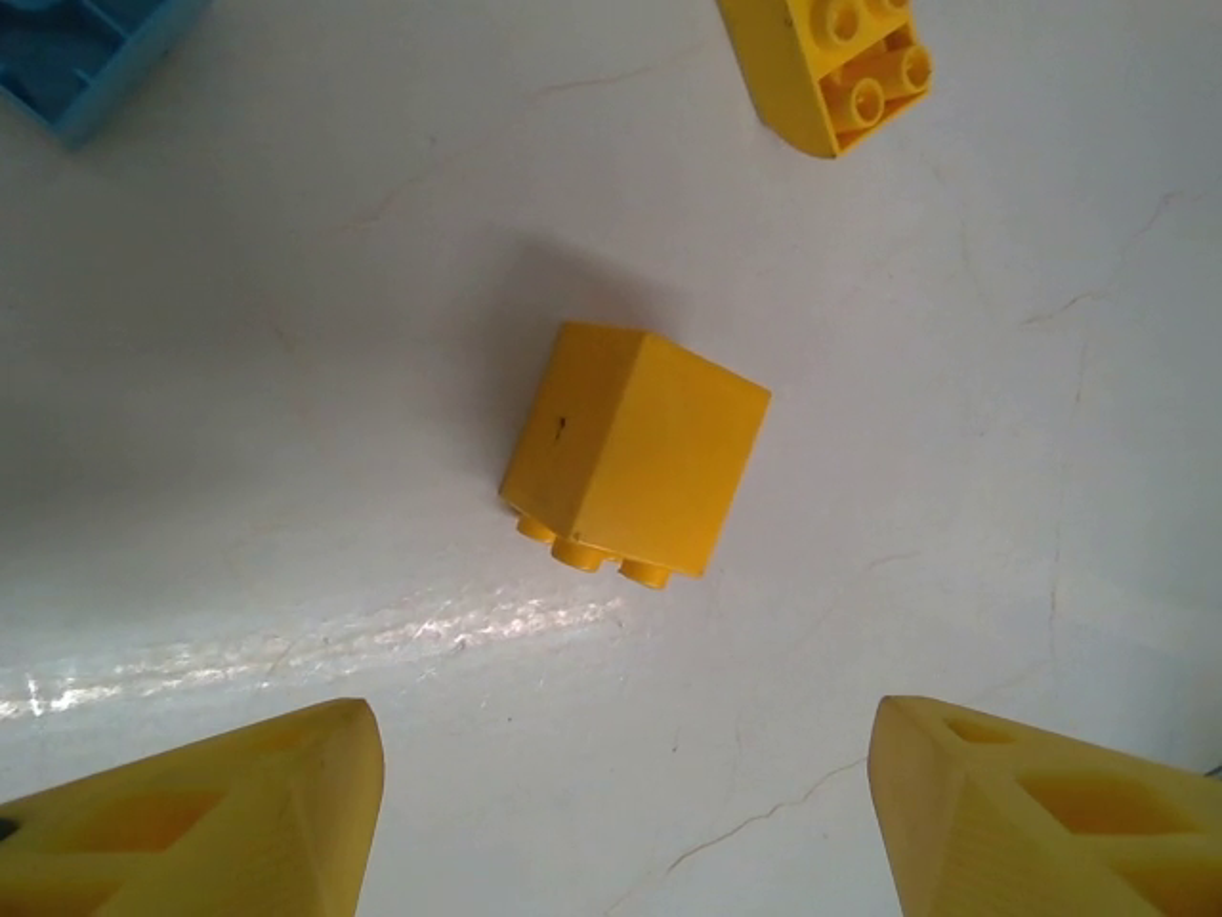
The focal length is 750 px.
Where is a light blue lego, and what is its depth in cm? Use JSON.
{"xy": [86, 58], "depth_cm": 9.1}
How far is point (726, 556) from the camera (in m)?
0.19
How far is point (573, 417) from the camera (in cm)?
13.7
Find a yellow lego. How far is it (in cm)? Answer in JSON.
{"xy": [634, 451], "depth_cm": 13.0}
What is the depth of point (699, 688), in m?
0.19
